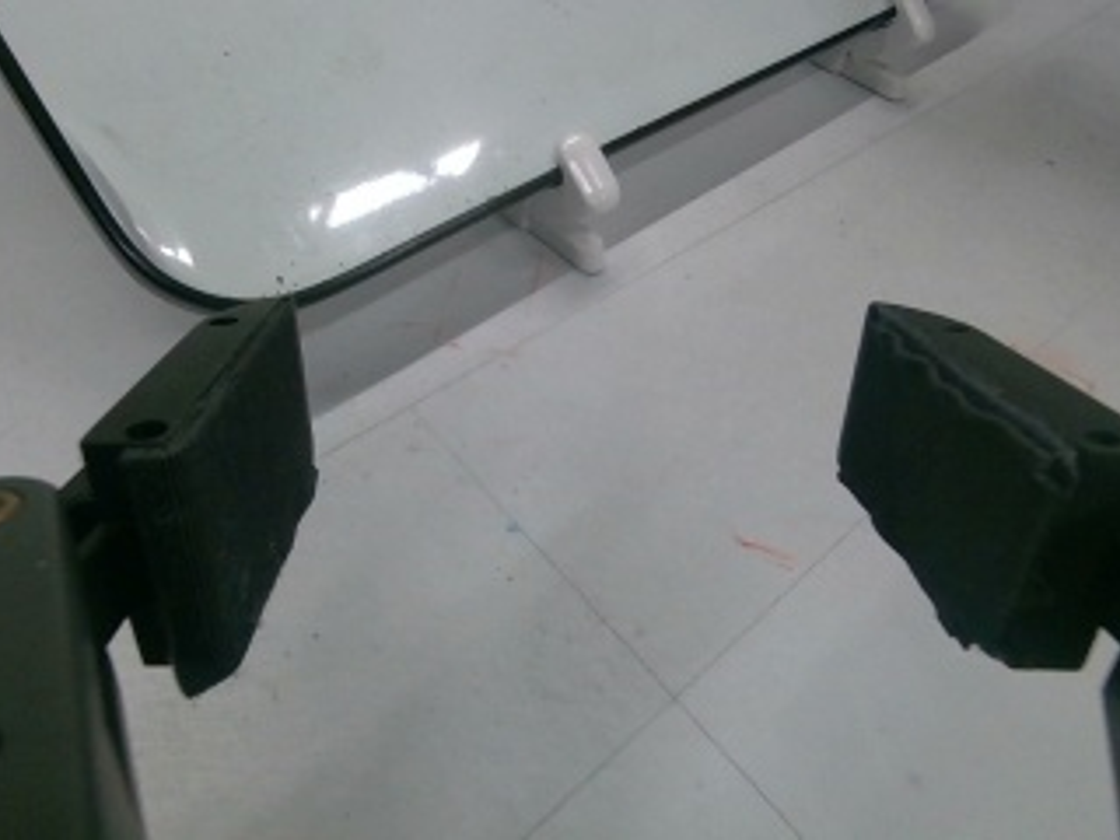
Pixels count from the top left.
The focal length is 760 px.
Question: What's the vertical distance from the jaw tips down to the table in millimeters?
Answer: The tips are 71 millimetres up.

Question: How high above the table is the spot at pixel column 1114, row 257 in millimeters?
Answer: Its height is 0 millimetres.

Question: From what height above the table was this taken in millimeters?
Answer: The camera is at 153 millimetres.

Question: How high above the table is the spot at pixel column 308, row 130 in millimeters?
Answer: It's 52 millimetres up.

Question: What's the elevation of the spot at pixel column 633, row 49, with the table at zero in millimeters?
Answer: It's 46 millimetres up.

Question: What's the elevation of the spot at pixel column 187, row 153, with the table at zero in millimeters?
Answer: Its height is 55 millimetres.

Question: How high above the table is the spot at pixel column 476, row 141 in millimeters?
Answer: It's 41 millimetres up.

